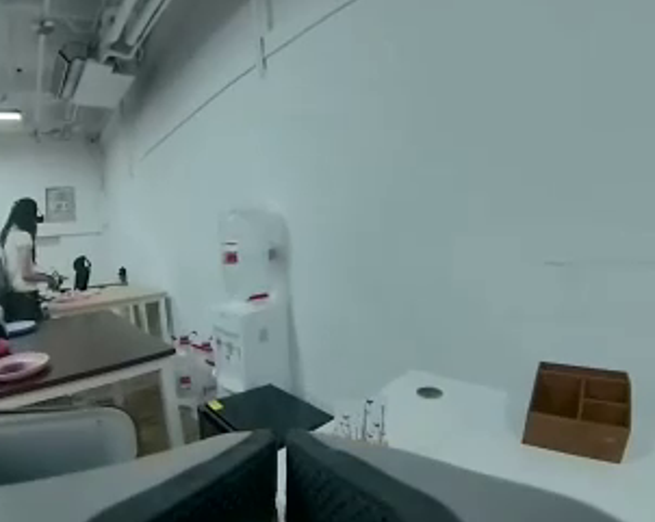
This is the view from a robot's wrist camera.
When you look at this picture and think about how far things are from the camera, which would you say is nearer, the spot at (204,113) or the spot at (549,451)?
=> spot at (549,451)
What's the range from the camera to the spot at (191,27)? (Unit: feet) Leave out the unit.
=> 6.9
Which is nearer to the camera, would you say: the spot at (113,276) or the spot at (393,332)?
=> spot at (393,332)
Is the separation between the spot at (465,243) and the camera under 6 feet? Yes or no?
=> Yes
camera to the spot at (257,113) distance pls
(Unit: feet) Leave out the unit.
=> 5.5
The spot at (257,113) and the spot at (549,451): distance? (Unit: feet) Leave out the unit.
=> 6.0
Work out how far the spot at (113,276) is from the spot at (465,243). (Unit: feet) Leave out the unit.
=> 16.2
